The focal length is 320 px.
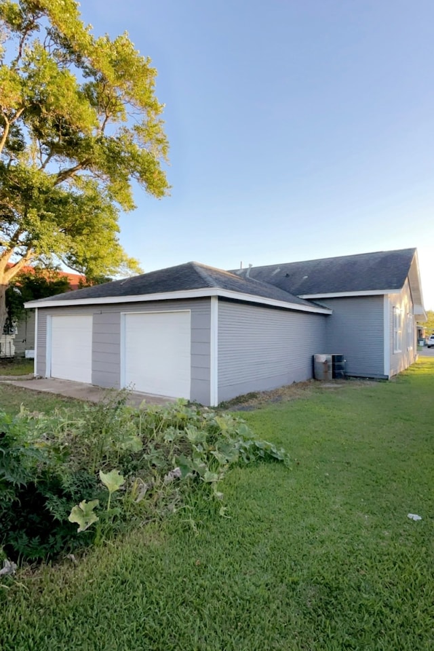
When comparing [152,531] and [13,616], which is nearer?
[13,616]

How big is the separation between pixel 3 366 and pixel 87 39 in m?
13.6

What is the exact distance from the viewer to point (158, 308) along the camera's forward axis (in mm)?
8047

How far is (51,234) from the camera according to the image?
11.4 meters

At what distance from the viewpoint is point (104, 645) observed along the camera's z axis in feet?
5.06

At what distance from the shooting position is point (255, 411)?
21.1ft

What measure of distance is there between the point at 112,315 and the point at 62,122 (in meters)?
8.62

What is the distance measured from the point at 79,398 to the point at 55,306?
178 inches

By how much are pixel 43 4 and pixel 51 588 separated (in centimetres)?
1595

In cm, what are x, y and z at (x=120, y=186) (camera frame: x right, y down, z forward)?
(-437, -627, 1448)

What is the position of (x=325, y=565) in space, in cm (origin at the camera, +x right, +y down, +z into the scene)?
(72, 159, 213)

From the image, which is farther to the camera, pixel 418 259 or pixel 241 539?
pixel 418 259

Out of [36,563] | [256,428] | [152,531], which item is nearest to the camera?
[36,563]

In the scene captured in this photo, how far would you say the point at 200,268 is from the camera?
9211 millimetres

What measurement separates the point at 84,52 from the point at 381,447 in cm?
1625

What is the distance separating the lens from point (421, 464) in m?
3.79

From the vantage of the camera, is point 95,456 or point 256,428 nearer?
point 95,456

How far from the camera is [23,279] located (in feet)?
56.0

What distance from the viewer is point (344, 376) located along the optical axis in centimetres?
1213

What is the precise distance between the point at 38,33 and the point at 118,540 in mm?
16358

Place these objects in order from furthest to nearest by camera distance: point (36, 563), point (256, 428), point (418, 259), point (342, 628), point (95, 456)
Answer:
point (418, 259), point (256, 428), point (95, 456), point (36, 563), point (342, 628)

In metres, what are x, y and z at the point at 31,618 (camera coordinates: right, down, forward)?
(-0.97, 1.53, 1.67)

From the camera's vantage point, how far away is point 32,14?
11117 millimetres
